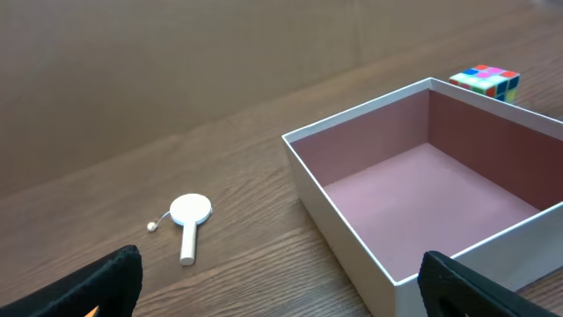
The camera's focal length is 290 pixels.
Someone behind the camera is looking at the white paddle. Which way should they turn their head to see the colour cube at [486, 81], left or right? right
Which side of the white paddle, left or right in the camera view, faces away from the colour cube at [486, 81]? left
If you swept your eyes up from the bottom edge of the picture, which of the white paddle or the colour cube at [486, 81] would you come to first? the white paddle
